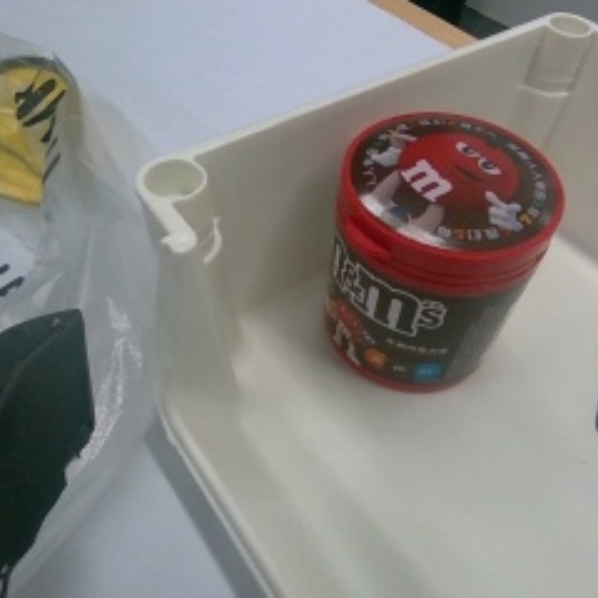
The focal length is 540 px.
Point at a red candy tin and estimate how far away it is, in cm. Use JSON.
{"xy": [452, 188], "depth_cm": 15.0}
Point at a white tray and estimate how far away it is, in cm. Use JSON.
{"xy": [454, 492], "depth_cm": 17.4}
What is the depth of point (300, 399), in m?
0.19
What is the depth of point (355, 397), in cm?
19.3
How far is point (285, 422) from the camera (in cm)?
18.6
